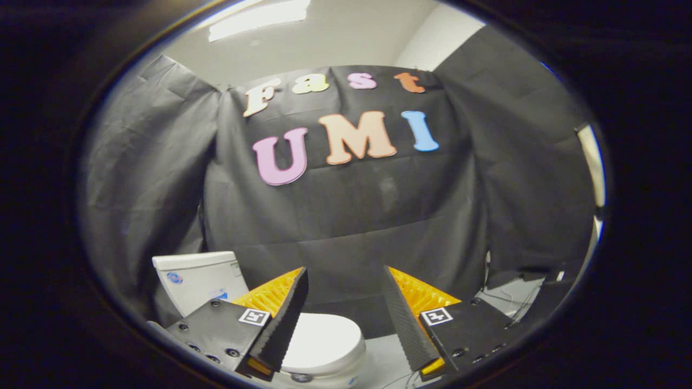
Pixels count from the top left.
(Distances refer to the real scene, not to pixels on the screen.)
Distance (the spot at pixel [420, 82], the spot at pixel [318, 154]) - 0.96m.
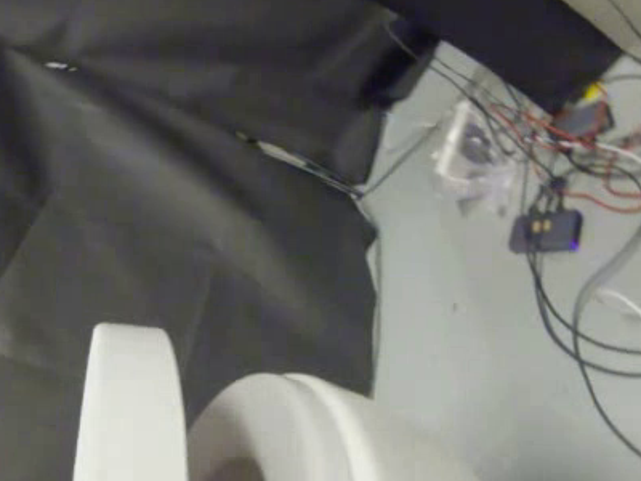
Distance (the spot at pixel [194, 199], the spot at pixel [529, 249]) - 0.63m.
